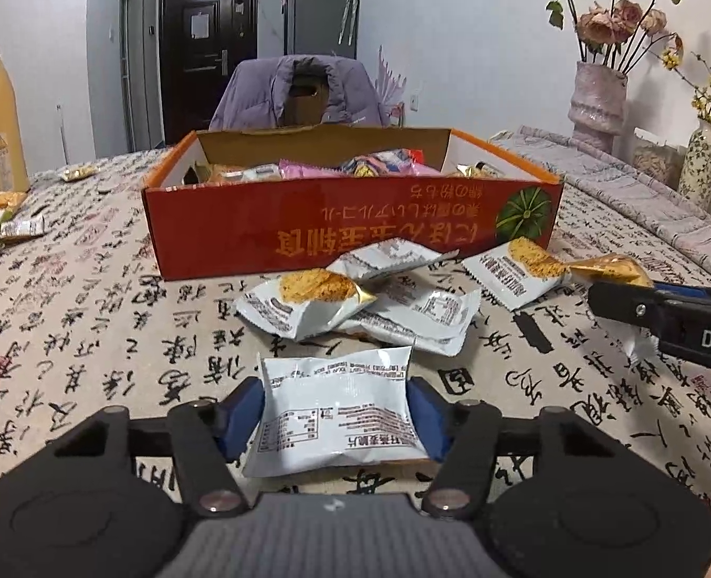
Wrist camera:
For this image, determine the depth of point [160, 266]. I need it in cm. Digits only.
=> 25.2
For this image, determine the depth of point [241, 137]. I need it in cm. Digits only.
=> 42.1
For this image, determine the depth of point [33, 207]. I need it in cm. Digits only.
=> 40.1
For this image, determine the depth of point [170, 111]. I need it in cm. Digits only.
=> 393.3
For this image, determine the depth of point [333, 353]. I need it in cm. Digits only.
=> 20.8
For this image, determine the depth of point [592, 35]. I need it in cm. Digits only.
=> 51.1
